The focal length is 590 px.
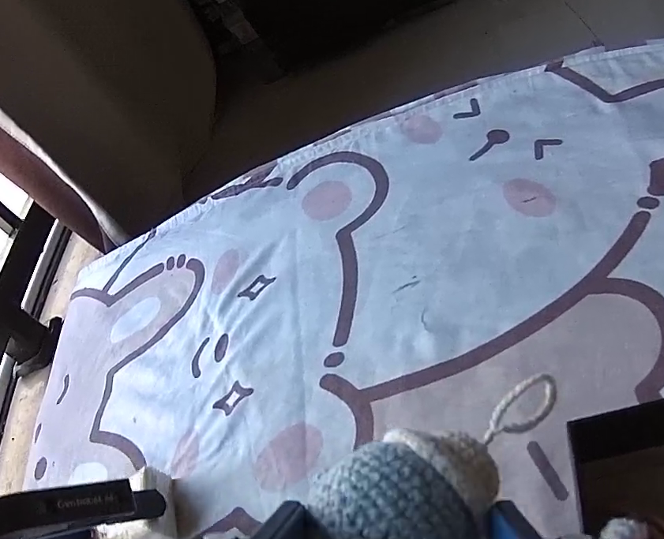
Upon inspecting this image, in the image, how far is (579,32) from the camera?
0.807 metres

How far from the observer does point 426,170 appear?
458mm

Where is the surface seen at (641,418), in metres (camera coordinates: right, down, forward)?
(0.121, 0.056, 0.202)

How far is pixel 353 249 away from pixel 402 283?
2.51 inches

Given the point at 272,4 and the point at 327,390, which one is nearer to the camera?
the point at 327,390

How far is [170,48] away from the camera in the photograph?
1.018m

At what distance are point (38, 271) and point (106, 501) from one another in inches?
26.87

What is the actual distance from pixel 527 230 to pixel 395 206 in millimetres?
113

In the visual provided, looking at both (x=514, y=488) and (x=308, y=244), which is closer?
(x=514, y=488)

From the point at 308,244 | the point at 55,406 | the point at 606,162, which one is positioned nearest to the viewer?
the point at 606,162

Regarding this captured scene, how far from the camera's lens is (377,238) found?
0.435 meters

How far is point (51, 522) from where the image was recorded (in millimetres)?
245

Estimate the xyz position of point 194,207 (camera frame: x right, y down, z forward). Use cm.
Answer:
(-14.1, -6.5, 59.2)

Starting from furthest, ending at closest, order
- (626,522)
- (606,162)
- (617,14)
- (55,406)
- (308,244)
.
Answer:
(617,14) > (55,406) > (308,244) > (606,162) > (626,522)

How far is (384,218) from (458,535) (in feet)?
1.135

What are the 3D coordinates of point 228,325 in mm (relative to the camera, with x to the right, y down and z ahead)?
(-81, 42, 456)

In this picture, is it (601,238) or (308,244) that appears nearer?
(601,238)

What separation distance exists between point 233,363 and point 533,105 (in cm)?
31.0

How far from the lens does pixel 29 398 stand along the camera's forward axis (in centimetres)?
69.3

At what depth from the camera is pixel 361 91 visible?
37.64 inches

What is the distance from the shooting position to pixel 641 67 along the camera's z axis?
1.369ft

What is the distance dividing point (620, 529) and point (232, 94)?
3.823ft

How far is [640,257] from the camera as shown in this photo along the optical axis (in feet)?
1.029
